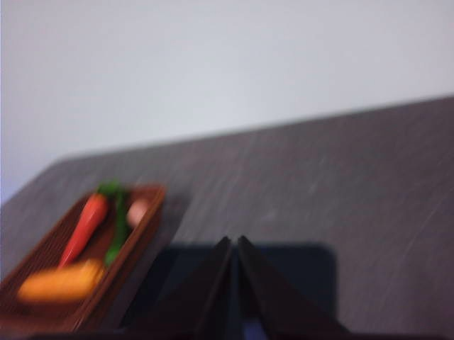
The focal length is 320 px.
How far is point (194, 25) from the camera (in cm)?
71.0
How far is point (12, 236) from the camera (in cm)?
71.3
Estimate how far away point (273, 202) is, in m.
0.544
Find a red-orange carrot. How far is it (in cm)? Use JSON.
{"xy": [93, 212], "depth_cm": 57.6}
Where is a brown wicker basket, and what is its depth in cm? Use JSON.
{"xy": [21, 322], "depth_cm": 39.8}
